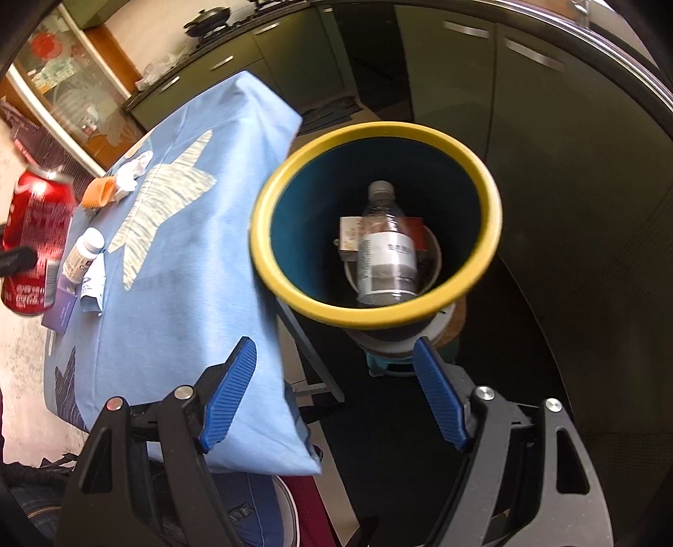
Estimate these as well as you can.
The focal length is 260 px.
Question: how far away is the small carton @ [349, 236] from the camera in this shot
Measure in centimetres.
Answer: 33.1

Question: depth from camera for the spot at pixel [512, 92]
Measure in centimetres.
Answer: 32.2

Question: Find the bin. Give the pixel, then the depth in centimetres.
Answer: [295, 290], 19.9 cm

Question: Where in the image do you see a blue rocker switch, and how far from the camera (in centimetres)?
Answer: no blue rocker switch visible

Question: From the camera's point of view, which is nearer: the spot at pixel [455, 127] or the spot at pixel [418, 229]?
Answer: spot at pixel [418, 229]

